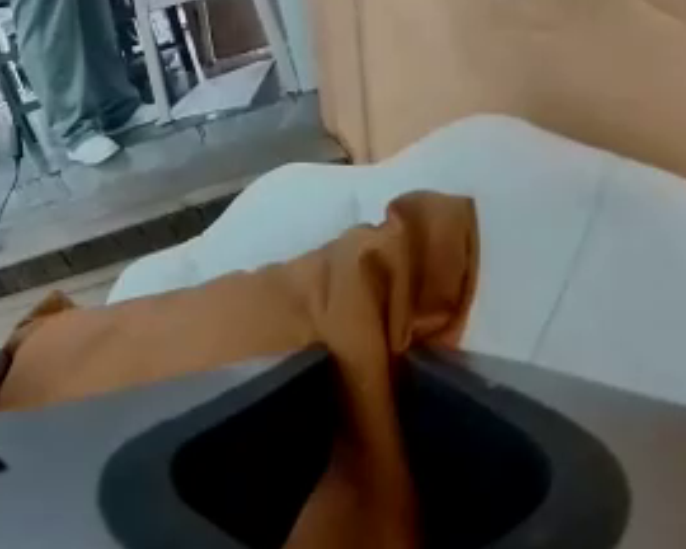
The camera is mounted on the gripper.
How far is the cushion near (649, 285) from me, looking through this camera? Measure in centimeters. Roughly 21.0 centimeters.
Say how far pixel (532, 72) is from the cushion near (649, 285). Measure in centimeters. About 26.4 centimeters apart.
Assess if pixel (532, 72) is at a larger distance from the camera than pixel (646, 72). Write 1 for yes and 0 for no. 1
Estimate how far from the lens pixel (623, 293) is. Measure in centimeters. That's 22.3 centimeters.
Can you tell me whether pixel (400, 113) or pixel (537, 163) is closer to the camera? Pixel (537, 163) is closest.
